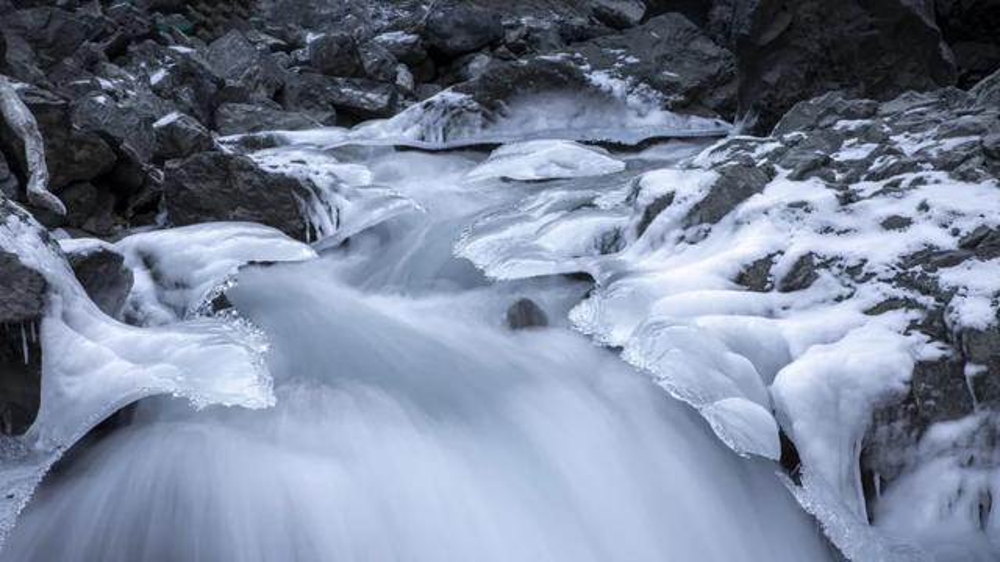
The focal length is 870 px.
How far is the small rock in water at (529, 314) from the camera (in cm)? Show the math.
Opposite edges: (505, 319), (548, 319)
Physical size ≈ 23.0 cm
Size in the image = 548 − 505 = 43 px
Distance = focal length × physical size ÷ size in the image = 870 × 23.0 ÷ 43 = 465.3 cm
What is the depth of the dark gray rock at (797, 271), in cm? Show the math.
Opposite edges: (813, 253), (781, 292)
Physical size ≈ 24.0 cm
Size in the image = √((813 − 781)² + (292 − 253)²) = 50 px
Distance = focal length × physical size ÷ size in the image = 870 × 24.0 ÷ 50 = 417.6 cm
